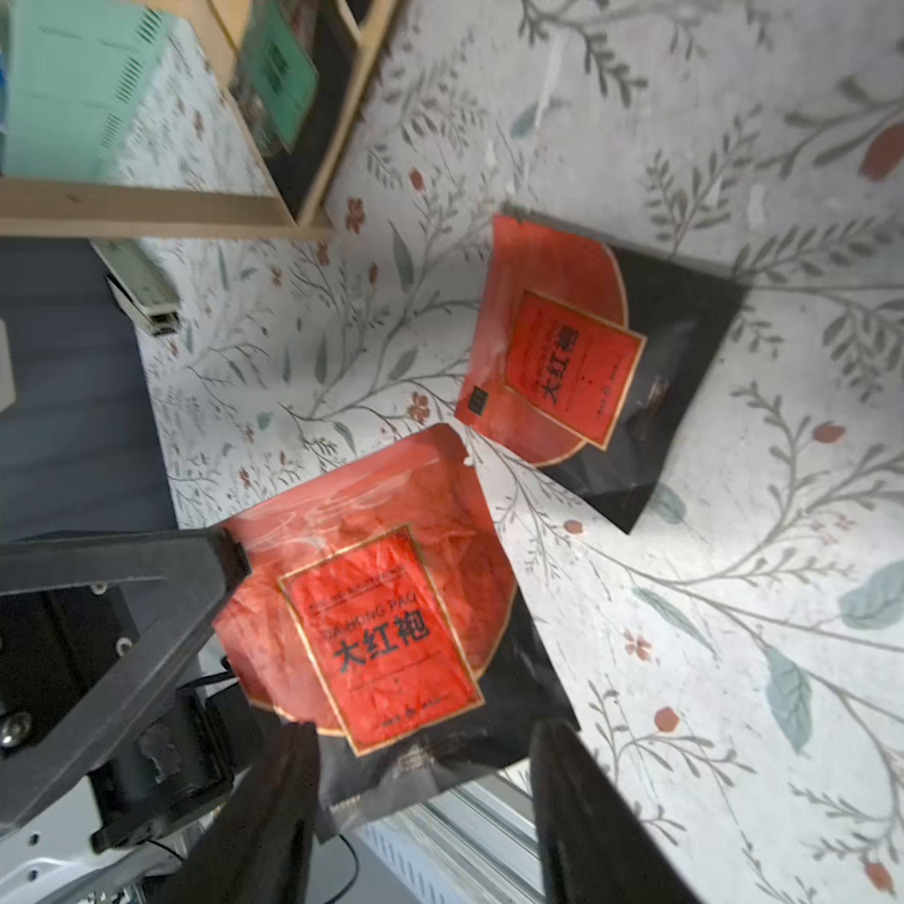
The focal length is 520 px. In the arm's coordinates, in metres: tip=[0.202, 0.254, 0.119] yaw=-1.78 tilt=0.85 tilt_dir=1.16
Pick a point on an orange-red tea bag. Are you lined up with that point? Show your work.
Orange-red tea bag: at (377, 610)
Spot straight below the gripper: (698, 545)
Gap right in the image ≈ -0.034 m
Gap up in the image ≈ 0.005 m (as if seen from straight overhead; perspective puts the point's pixel below the landing spot)
Image right, in the arm's axes = (cos(yaw), sin(yaw)) = (cos(-1.78), sin(-1.78)) = (-0.208, -0.978)
Image up, in the arm's axes = (-sin(yaw), cos(yaw)) = (0.978, -0.208)
Move = gap right * image right + gap up * image up = -0.034 * (-0.208, -0.978) + 0.005 * (0.978, -0.208) = (0.012, 0.032) m
New position = tip + move = (0.202, 0.254) + (0.012, 0.032) = (0.214, 0.286) m
Distance to move = sqrt(0.012^2 + 0.032^2) = 0.034 m
Lined up (within 0.02 m)? 0.034 >= 0.02, so no
